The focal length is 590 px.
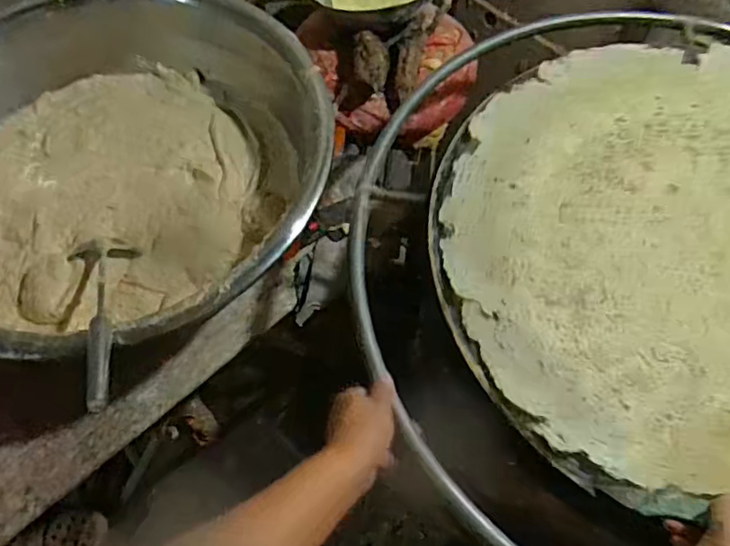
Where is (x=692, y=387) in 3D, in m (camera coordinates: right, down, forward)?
(0.319, 0.111, 0.572)

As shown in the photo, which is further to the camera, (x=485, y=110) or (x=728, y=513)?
(x=485, y=110)

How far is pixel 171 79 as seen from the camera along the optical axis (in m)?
0.976

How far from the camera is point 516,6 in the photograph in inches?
53.69

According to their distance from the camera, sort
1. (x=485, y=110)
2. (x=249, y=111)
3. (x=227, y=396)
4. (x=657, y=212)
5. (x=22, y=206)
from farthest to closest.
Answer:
(x=227, y=396) > (x=249, y=111) > (x=22, y=206) > (x=485, y=110) > (x=657, y=212)

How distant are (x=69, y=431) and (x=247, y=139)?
48.3 cm

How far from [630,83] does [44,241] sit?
80.3 centimetres

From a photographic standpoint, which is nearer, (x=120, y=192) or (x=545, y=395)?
(x=545, y=395)

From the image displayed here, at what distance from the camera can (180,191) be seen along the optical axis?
2.811 feet

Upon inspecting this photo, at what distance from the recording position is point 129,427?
0.749m

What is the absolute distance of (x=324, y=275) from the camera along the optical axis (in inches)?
32.45

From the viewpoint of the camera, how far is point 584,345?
59.1 cm

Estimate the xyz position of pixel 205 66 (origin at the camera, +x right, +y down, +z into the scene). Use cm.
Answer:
(-26.0, -33.6, 95.7)

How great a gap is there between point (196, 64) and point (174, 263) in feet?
1.204

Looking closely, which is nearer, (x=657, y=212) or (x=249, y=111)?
(x=657, y=212)

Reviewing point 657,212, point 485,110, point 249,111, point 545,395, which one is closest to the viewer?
point 545,395

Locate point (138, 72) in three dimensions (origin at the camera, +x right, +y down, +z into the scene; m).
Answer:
(-0.375, -0.333, 0.974)

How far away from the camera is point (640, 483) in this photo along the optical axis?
0.513 meters

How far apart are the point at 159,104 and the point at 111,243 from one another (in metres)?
0.303

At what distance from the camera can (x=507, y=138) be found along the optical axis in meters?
0.713

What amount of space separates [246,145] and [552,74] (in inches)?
17.91

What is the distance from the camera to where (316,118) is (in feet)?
2.547

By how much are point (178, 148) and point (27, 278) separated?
0.952ft
